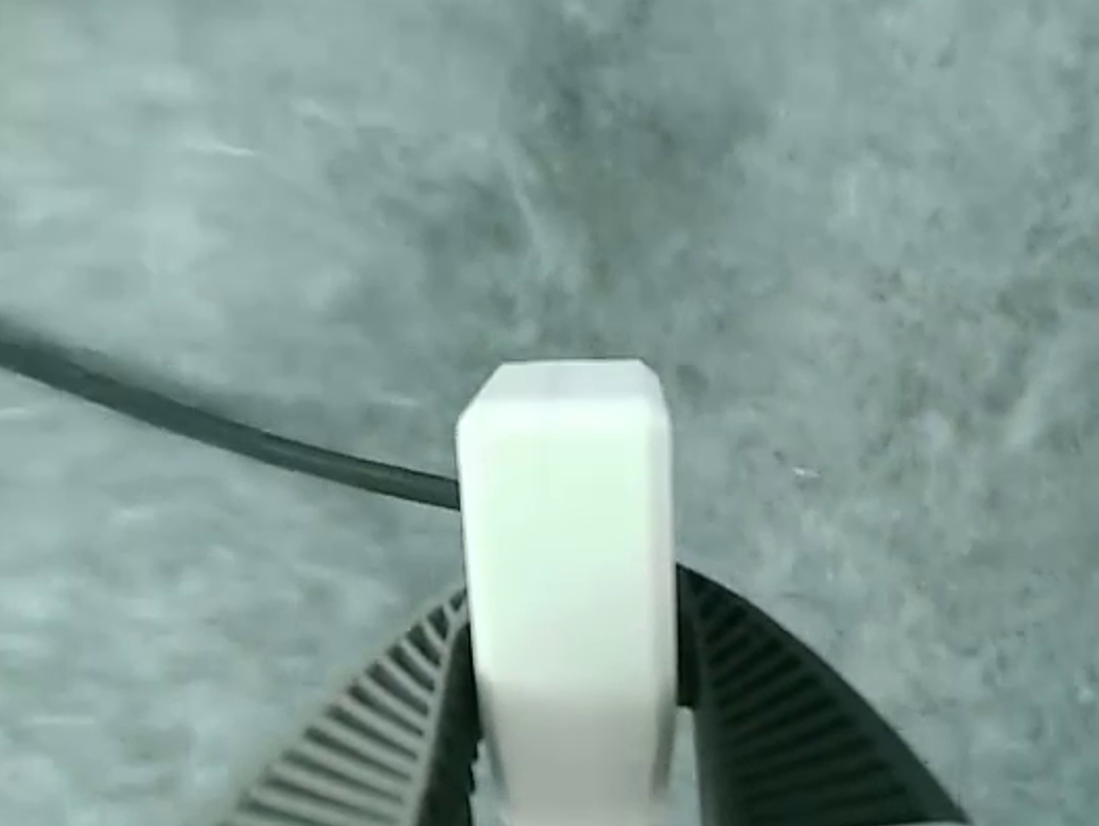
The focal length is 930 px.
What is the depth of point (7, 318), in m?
0.159
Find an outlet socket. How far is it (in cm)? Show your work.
Pixel: (567, 494)
Edge pixels: (469, 611), (674, 605)
Apparent span = √((674 − 469)² + (611 − 605)²) = 205 px
Actual span ≈ 2.2 cm
Depth = focal length × actual span ÷ apparent span = 930 × 2.2 ÷ 205 = 10.0 cm
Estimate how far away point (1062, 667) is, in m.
0.190
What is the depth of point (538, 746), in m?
0.104
